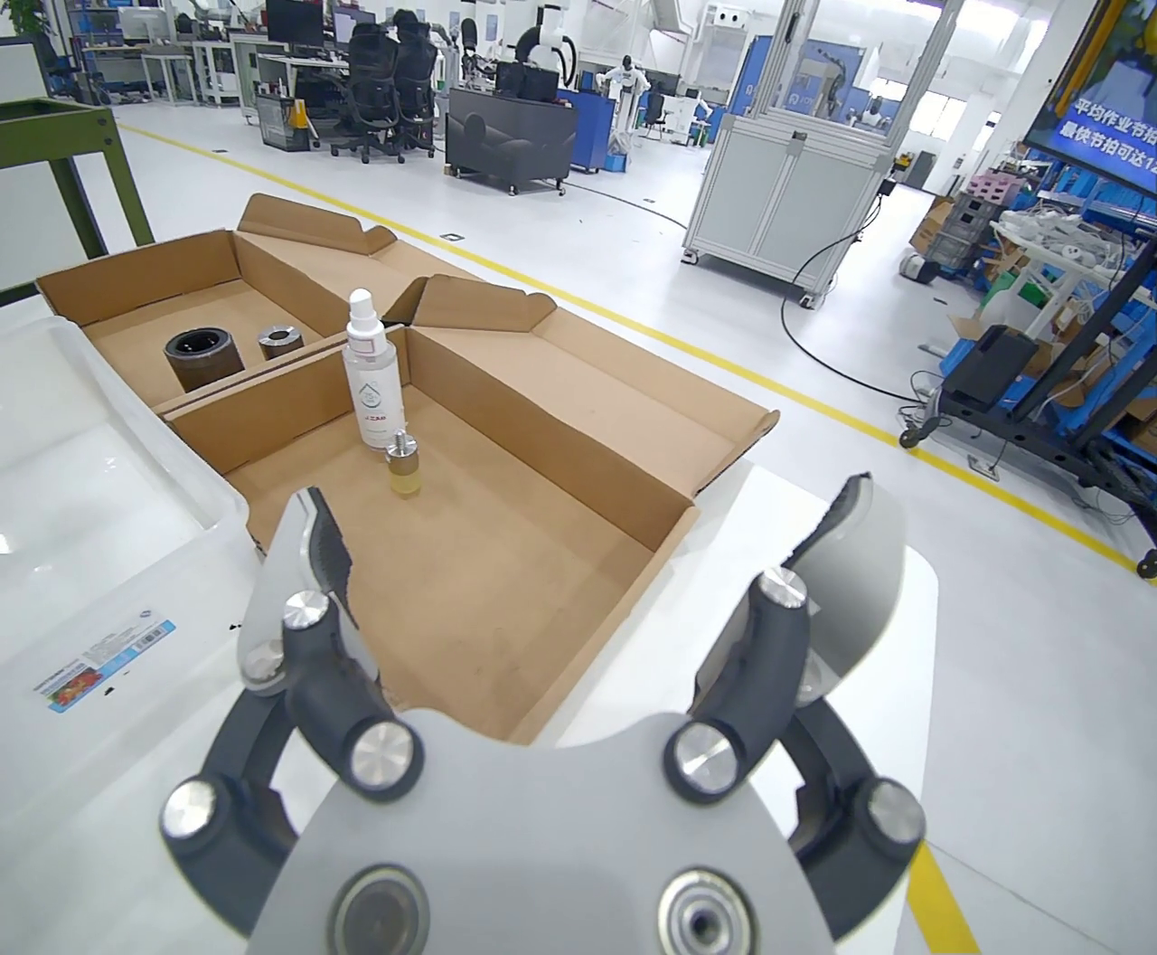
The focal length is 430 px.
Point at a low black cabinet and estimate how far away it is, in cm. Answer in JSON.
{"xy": [511, 137], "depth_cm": 311.3}
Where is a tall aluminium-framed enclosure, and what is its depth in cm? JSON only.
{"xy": [769, 209], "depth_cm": 251.4}
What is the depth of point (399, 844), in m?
0.049
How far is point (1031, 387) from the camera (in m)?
1.512
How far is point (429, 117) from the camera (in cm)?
369.8
